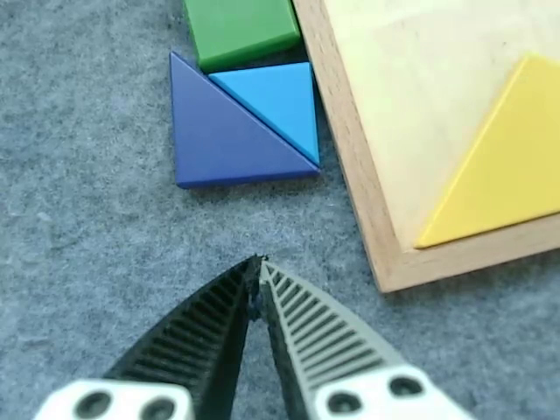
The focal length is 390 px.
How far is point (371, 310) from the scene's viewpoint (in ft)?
0.419

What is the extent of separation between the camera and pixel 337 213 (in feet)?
0.429

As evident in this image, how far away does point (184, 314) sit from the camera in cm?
9.9

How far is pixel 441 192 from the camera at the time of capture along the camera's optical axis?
0.124 metres

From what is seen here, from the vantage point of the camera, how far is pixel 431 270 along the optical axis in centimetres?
11.7

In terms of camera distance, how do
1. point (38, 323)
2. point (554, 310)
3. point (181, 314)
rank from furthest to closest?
point (38, 323) → point (554, 310) → point (181, 314)

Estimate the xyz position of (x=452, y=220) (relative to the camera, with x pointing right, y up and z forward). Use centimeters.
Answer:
(5.1, -0.3, 11.7)

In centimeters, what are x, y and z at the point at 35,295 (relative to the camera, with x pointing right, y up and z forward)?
(-8.8, -3.0, 14.2)

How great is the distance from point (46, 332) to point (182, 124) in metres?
0.089

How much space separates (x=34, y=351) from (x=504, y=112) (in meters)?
0.176

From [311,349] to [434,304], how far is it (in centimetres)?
5.8

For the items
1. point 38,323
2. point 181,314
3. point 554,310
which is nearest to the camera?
point 181,314

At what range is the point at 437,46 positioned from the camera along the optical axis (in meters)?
0.128

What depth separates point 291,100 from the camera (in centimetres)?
12.6

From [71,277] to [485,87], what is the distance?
15.3 centimetres

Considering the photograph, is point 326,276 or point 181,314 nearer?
point 181,314

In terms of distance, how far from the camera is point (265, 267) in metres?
0.119

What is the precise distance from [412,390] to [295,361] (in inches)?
0.92

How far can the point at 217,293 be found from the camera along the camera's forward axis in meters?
0.109

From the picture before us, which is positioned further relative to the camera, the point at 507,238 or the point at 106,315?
the point at 106,315

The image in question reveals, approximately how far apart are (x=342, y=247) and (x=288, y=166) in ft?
0.105

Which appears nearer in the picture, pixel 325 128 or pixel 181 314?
pixel 181 314

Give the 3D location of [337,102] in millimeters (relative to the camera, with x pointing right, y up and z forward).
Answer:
(18, 34, 125)
